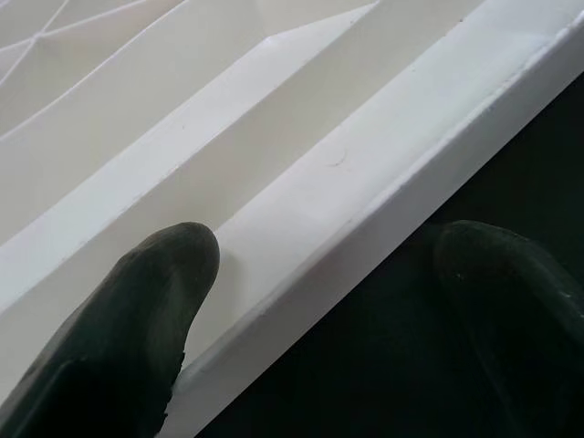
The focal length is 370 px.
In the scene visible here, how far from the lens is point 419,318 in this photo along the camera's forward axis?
99 mm

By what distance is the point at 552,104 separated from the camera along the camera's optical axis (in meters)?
0.12

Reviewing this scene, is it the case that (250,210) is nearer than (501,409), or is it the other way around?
(501,409)

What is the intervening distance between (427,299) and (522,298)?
3.2cm

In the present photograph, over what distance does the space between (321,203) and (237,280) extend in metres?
0.03

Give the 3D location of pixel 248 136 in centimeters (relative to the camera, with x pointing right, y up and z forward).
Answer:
(-1.6, 2.8, 12.3)

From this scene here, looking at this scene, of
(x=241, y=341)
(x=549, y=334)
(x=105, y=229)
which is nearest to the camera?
(x=549, y=334)

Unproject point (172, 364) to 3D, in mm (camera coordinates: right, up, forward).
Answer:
(-23, -27, 70)

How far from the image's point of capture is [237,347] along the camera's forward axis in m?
0.08

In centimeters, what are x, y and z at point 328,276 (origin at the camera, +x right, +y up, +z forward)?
(0.8, -1.3, 9.1)

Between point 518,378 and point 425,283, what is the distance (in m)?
0.04

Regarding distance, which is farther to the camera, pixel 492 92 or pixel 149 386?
pixel 492 92

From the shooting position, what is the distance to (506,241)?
7.6 cm

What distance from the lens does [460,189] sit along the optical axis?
0.12 m

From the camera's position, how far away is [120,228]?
10.9cm

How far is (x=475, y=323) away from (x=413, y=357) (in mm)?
19

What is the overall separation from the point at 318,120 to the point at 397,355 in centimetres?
8.1

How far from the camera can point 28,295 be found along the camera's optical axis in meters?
0.10

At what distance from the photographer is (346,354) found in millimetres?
101

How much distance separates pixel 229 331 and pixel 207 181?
5.6 cm

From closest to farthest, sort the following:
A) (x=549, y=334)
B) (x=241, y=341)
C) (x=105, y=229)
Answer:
(x=549, y=334), (x=241, y=341), (x=105, y=229)

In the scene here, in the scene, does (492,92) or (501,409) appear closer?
(501,409)

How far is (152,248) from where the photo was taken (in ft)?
0.25
